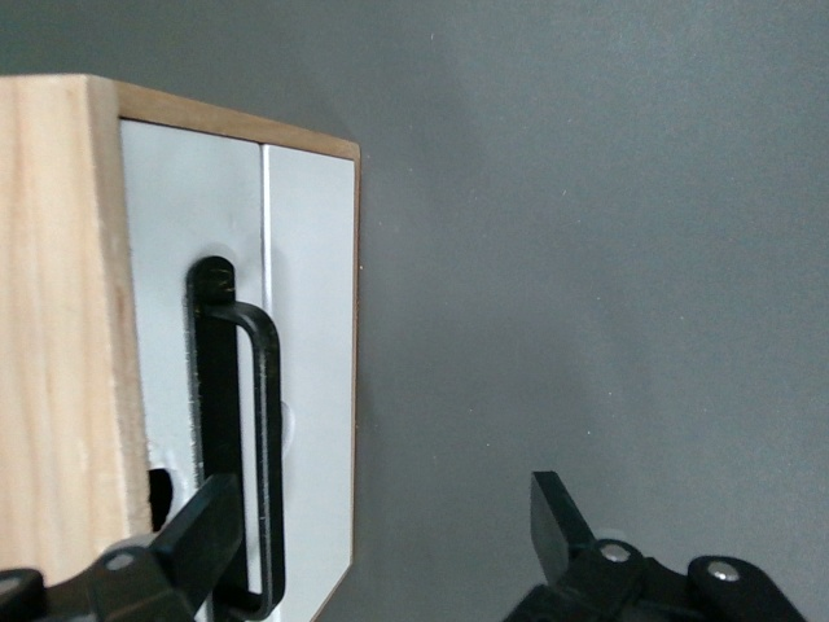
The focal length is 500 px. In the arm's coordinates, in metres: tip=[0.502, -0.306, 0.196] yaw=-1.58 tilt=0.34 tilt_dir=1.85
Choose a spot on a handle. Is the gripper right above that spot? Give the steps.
Handle: pixel (216, 311)
Where the gripper would land: (498, 352)
Error right in the picture ≈ -0.095 m
Error up in the picture ≈ 0.054 m
Picture right, in the arm's axes = (cos(yaw), sin(yaw)) = (cos(-1.58), sin(-1.58)) = (-0.009, -1.000)
Picture up, in the arm's axes = (-sin(yaw), cos(yaw)) = (1.000, -0.009)
Move = error right · picture right + error up · picture up = -0.095 · (-0.009, -1.000) + 0.054 · (1.000, -0.009) = (0.055, 0.095) m
Goal = tip + move = (0.502, -0.306) + (0.055, 0.095) = (0.557, -0.211) m
Distance to move = √(0.055² + 0.095²) = 0.110 m
Lined up (within 0.02 m)? 0.110 ≥ 0.02, so no
